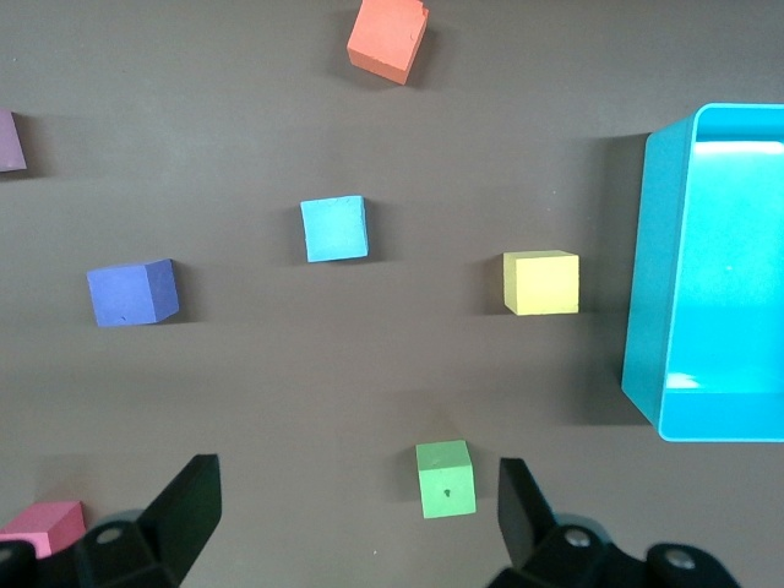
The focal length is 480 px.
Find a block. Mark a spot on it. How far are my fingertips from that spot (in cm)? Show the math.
Where the fingertips would meet: pixel (363, 468), depth: about 16.4 cm
Block: pixel (385, 39), depth: about 44.4 cm
Forward = object depth - fingertip depth = 44.4 - 16.4 = 28.0 cm
Right of the fingertips: about 0.2 cm
Down from the fingertips: about -30.1 cm
Distance = sqrt(forward^2 + right^2 + down^2) = sqrt(28.0^2 + 0.2^2 + (-30.1)^2) = 41.1 cm
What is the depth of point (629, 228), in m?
0.537
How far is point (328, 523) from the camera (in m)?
0.605
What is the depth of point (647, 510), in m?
0.605
